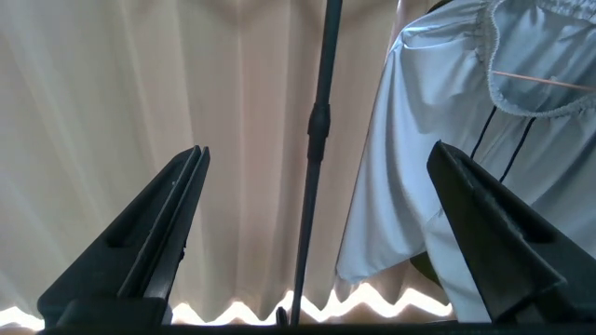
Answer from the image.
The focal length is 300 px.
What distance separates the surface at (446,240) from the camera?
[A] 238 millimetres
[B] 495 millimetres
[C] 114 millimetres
B
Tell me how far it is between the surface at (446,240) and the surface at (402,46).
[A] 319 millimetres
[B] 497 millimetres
A
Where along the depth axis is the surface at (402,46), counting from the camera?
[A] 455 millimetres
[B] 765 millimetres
A
